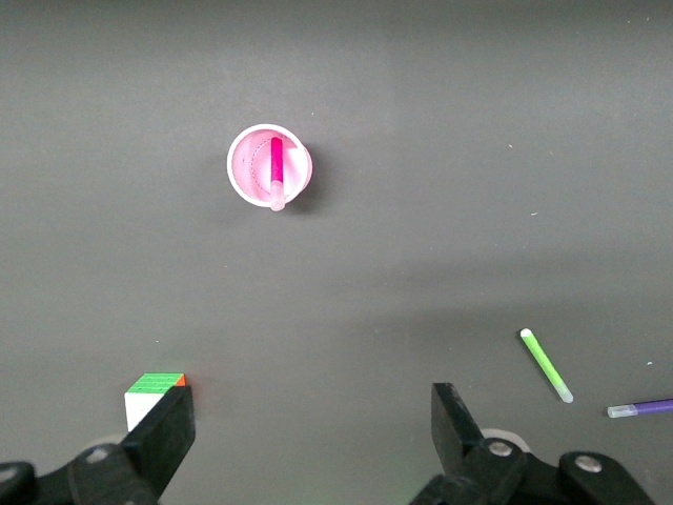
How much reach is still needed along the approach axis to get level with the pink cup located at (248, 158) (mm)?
roughly 362 millimeters
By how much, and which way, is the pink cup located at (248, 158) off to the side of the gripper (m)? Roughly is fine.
left: 0.10 meters
